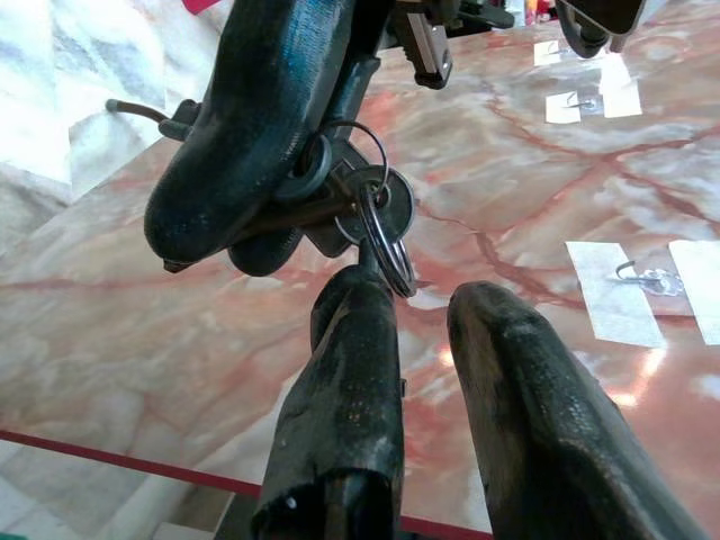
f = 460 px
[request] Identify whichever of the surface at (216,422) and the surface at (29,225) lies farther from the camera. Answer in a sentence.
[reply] In terms of distance to the camera, between the surface at (216,422) and the surface at (29,225) the larger belongs to the surface at (29,225).
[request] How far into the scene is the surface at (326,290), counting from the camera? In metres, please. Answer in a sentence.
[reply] Relative to the camera, the surface at (326,290) sits at a depth of 0.104 meters.
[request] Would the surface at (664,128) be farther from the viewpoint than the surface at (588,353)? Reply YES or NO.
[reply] YES
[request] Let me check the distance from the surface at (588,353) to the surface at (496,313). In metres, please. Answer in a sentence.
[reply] The straight-line distance between the surface at (588,353) and the surface at (496,313) is 0.205 meters.
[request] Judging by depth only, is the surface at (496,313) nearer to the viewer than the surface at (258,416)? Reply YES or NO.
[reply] YES
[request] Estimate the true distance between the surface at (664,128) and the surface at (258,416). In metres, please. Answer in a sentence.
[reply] Measured in 3D, the distance from the surface at (664,128) to the surface at (258,416) is 0.436 meters.
